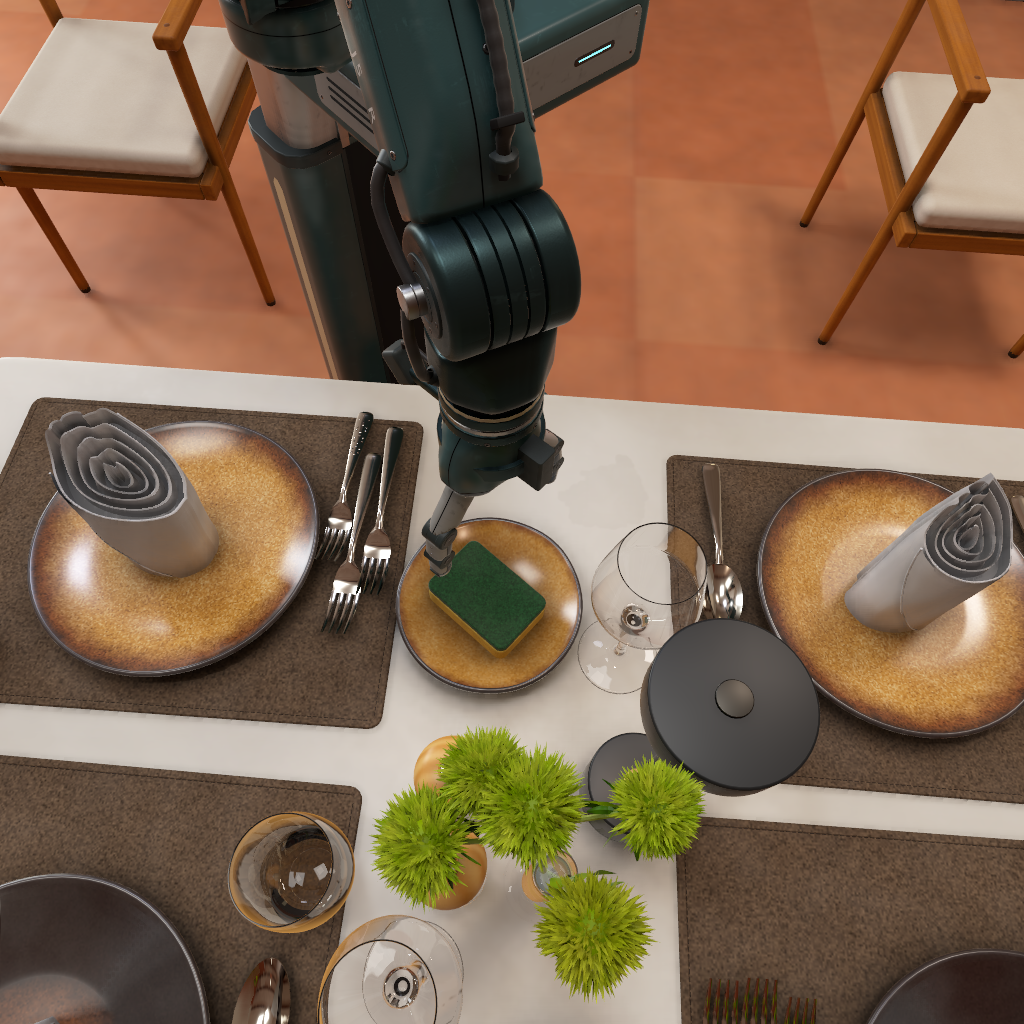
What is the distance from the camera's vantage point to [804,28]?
249.0 cm

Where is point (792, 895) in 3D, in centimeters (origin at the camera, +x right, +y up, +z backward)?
(22.6, -30.9, -60.2)

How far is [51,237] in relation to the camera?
172.3 centimetres

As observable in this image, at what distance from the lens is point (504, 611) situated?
671mm

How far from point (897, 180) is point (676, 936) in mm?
1554

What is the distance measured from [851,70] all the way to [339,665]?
261.8cm

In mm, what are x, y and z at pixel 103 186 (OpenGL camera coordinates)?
(-831, 662, -1519)

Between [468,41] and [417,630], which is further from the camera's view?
[417,630]

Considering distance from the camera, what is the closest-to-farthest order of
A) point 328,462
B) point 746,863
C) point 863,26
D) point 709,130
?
point 746,863
point 328,462
point 709,130
point 863,26

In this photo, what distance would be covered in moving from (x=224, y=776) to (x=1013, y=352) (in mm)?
1995

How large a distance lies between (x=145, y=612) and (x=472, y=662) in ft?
1.012

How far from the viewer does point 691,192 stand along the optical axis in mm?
2101

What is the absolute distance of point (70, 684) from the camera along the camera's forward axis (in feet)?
2.194

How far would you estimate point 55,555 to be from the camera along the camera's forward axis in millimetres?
708

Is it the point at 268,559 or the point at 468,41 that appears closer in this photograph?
the point at 468,41

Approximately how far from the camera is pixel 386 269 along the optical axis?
3.242 feet

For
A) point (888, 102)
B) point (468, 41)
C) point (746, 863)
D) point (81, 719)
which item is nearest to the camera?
point (468, 41)

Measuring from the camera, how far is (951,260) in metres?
1.997

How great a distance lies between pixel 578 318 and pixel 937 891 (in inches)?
59.30

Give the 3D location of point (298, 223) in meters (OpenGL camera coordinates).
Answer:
(-0.250, 0.337, -0.873)

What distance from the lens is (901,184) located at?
1.544 m

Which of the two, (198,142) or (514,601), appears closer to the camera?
(514,601)

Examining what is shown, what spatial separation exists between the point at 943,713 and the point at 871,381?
1.337 m
